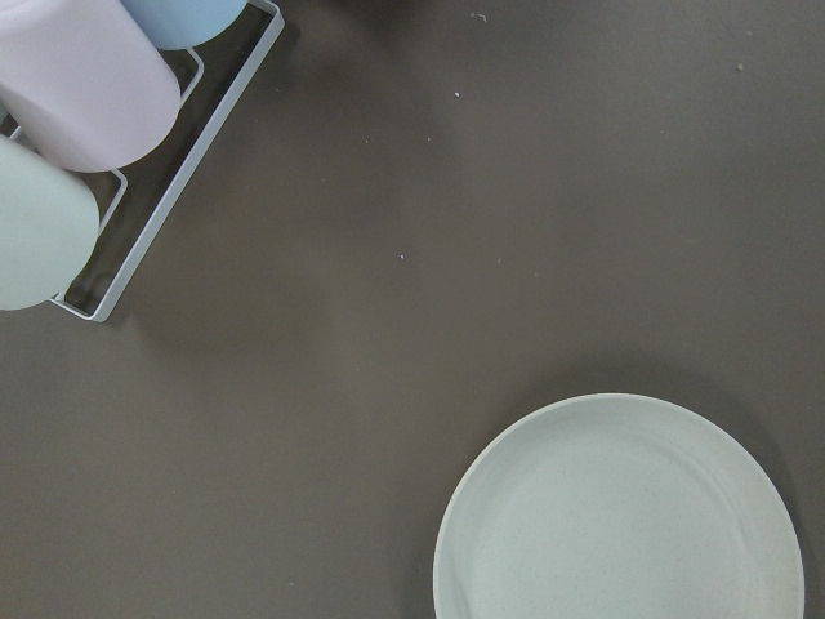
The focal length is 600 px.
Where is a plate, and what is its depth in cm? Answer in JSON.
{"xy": [611, 506], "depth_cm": 35.0}
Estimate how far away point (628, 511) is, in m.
0.35
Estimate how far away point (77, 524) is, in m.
0.36
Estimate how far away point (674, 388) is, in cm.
36.0
